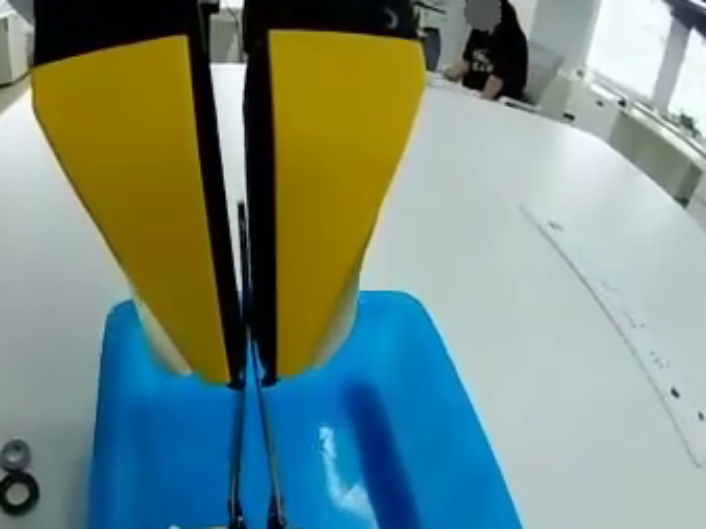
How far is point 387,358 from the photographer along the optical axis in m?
0.19

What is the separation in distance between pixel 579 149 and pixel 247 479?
0.82m

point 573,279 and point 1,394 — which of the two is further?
point 573,279

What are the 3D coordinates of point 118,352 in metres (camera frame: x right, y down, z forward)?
(-0.078, 0.028, 0.130)

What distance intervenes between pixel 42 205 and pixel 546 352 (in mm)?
365

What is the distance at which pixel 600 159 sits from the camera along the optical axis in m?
0.74

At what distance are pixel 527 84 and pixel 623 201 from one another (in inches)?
72.69

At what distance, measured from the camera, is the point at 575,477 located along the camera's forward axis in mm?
189

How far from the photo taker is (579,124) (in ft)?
9.67

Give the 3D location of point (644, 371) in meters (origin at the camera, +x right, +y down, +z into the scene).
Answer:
(0.222, 0.066, 0.272)

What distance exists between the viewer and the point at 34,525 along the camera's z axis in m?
0.11

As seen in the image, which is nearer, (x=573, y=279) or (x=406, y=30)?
(x=406, y=30)

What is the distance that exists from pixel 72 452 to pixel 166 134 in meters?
0.16

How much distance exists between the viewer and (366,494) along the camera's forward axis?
158mm

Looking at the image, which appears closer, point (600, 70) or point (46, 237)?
point (46, 237)

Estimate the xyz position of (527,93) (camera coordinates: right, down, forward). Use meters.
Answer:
(0.963, -0.931, 2.133)

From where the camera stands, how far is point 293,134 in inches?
2.07

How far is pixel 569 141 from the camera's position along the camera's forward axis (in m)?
0.78

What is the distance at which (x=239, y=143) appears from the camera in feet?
1.31

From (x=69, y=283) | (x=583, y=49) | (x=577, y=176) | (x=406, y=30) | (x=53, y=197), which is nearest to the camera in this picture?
(x=406, y=30)

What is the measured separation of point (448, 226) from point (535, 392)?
0.523ft

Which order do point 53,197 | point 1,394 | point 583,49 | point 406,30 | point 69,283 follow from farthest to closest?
point 583,49, point 53,197, point 69,283, point 1,394, point 406,30

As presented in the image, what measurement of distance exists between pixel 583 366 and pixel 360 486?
18.0 centimetres
